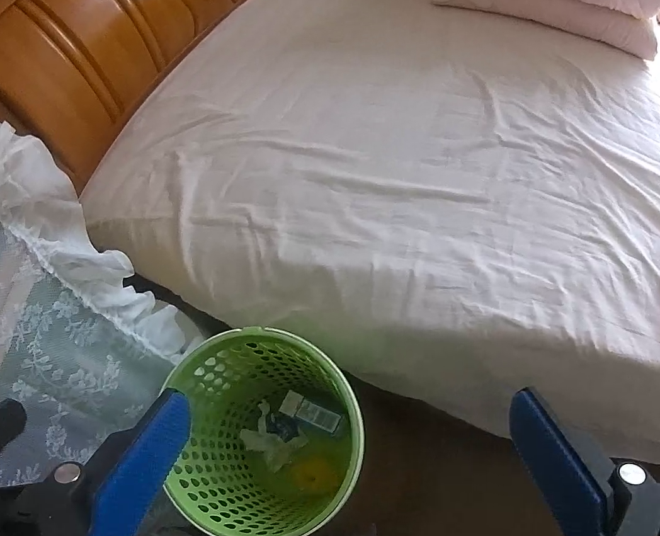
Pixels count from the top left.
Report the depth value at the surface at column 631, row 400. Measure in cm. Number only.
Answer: 39.2
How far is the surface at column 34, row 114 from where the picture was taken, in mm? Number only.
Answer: 562
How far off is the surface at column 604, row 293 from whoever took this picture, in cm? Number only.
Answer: 42.9
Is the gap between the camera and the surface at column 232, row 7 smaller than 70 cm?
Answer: no
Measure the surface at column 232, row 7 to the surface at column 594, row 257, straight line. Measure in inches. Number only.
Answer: 45.5
